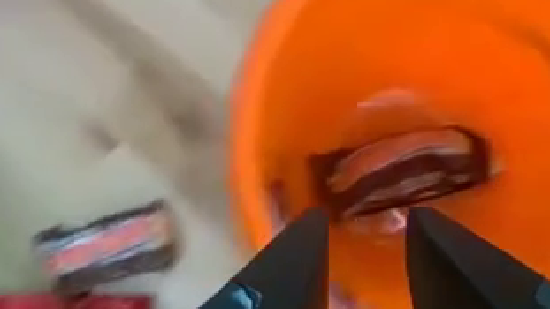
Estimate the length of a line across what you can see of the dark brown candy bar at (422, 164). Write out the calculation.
Real size ≈ 9.5 cm
Edge pixels: (315, 191), (487, 148)
Apparent size = √((487 − 315)² + (191 − 148)²) = 177 px
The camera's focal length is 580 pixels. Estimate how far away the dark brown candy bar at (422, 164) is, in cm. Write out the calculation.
Distance from the camera = focal length × real size / apparent size = 580 × 9.5 / 177 = 31.1 cm
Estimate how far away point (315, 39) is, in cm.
22.8
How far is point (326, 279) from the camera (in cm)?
8.8
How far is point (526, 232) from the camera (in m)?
0.268
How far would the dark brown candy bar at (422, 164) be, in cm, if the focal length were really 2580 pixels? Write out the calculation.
Distance from the camera = focal length × real size / apparent size = 2580 × 9.5 / 177 = 138.5 cm
